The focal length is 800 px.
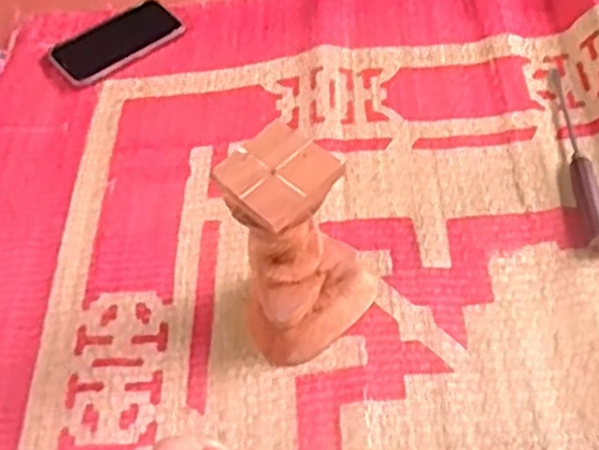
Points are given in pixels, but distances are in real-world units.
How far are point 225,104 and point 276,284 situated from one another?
0.285 metres

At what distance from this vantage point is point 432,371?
69.6cm

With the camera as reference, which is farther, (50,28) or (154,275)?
(50,28)

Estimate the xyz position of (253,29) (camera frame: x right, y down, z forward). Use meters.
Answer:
(-0.054, -0.233, 0.962)

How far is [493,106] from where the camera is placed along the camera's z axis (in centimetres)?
85.2

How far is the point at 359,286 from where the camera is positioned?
28.65 inches

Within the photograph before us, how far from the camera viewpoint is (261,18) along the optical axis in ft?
3.188

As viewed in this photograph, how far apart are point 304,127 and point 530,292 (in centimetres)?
30.1

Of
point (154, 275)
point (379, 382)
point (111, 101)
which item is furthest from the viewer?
point (111, 101)

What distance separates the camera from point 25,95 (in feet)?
3.027

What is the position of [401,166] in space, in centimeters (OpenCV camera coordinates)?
(10.6, -6.1, 82.3)

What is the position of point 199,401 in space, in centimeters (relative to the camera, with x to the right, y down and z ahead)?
(-8.4, 15.0, 70.5)

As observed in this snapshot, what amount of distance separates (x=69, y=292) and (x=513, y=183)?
43.8cm

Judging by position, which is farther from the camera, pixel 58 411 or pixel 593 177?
pixel 593 177

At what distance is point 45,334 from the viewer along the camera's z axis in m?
0.737

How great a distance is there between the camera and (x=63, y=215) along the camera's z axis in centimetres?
81.8

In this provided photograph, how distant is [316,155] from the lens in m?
0.626

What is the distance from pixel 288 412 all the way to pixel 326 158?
0.729 ft

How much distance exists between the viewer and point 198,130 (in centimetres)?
87.2

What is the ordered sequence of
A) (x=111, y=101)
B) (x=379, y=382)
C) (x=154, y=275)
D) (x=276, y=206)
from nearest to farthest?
(x=276, y=206), (x=379, y=382), (x=154, y=275), (x=111, y=101)

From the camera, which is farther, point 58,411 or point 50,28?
point 50,28

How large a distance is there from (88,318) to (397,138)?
0.353 meters

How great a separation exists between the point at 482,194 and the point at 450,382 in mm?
204
